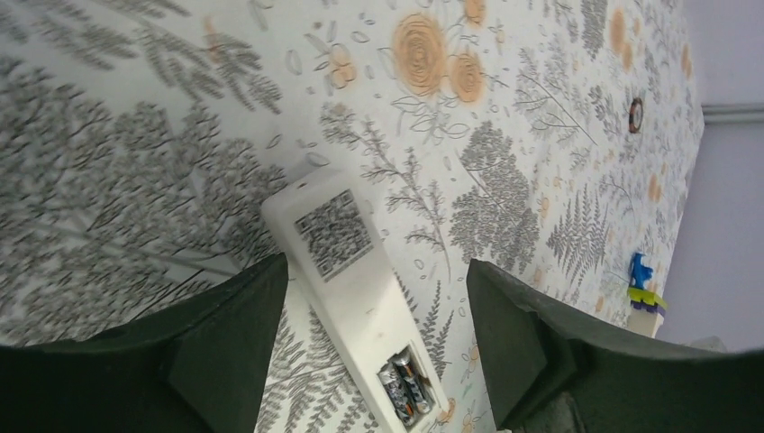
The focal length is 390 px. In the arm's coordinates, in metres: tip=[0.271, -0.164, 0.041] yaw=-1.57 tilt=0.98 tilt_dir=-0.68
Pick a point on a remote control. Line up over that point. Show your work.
Remote control: pixel (347, 262)
Spot straight below the gripper: (357, 262)
Gap right in the image ≈ -0.005 m
Gap up in the image ≈ 0.002 m
Image right, in the arm's axes = (cos(yaw), sin(yaw)) = (cos(-1.57), sin(-1.57)) = (0.001, -1.000)
Image up, in the arm's axes = (-sin(yaw), cos(yaw)) = (1.000, 0.001)
Move = gap right × image right + gap up × image up = -0.005 × (0.001, -1.000) + 0.002 × (1.000, 0.001) = (0.002, 0.005) m
Goal = tip + move = (0.271, -0.164) + (0.002, 0.005) = (0.273, -0.159) m
Distance to move = √(0.002² + 0.005²) = 0.005 m
Lined up already (within 0.02 m)? 0.005 < 0.02, so yes
